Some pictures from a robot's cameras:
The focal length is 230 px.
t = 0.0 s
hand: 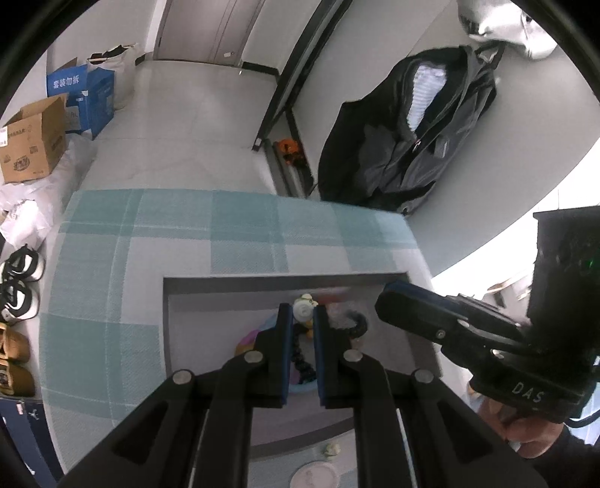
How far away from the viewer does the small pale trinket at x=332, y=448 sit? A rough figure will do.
132mm
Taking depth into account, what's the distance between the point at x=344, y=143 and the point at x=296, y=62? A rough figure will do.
492mm
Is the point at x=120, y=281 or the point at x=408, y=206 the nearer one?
the point at x=120, y=281
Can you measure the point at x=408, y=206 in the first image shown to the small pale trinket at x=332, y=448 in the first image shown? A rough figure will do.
383mm
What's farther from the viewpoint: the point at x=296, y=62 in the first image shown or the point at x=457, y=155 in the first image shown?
the point at x=296, y=62 in the first image shown
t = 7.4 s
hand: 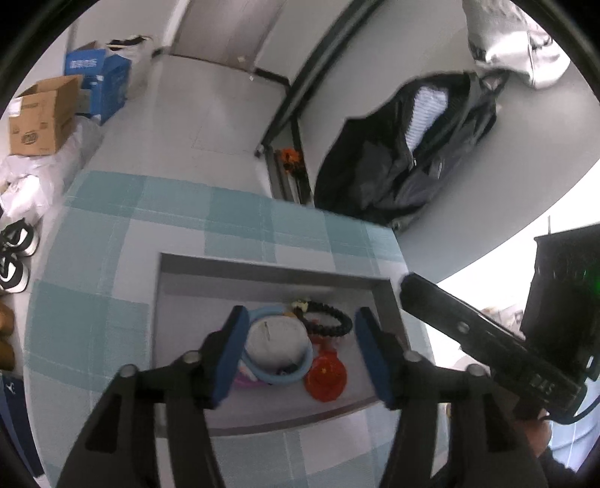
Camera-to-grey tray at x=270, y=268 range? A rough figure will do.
144mm
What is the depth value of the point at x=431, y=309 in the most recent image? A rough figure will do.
120mm
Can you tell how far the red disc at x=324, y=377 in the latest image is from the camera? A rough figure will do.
171mm
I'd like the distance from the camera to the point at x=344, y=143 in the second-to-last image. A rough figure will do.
419mm
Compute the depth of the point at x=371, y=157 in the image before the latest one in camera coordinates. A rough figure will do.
359mm
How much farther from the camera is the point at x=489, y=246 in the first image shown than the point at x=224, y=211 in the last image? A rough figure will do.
86mm
